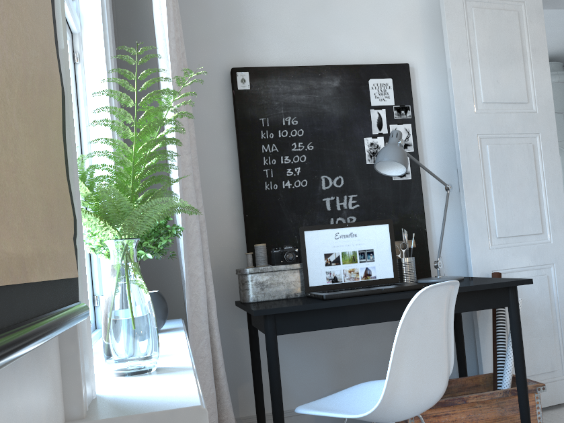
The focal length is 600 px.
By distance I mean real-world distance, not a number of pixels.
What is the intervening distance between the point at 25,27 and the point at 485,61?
2.97 m

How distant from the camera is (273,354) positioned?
2.23 m

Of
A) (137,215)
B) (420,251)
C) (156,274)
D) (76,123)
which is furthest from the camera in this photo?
(420,251)

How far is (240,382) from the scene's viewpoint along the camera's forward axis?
2.92 m

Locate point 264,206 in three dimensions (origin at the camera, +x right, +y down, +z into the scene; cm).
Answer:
(-9, -2, 297)

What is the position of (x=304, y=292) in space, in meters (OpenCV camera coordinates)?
(0.10, 0.36, 2.65)

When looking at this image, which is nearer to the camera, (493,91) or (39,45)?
(39,45)

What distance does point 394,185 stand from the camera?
310 cm

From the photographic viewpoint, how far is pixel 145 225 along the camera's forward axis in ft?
3.74

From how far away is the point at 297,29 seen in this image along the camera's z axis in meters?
3.15

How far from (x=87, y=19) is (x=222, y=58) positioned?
1065 millimetres

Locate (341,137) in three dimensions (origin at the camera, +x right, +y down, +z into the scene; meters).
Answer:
(0.31, -0.38, 3.08)

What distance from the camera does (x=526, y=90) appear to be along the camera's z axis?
3249 millimetres

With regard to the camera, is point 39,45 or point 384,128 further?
point 384,128

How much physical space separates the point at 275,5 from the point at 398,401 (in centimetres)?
219

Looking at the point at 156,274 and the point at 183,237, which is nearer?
the point at 183,237

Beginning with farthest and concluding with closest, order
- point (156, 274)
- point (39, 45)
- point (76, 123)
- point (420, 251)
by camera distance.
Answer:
point (420, 251), point (156, 274), point (76, 123), point (39, 45)

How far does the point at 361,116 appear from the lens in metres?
3.11

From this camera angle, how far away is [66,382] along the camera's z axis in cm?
80

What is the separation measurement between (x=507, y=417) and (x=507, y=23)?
2065mm

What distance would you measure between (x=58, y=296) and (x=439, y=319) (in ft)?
4.57

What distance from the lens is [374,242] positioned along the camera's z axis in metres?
2.71

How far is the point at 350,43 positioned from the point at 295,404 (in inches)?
74.8
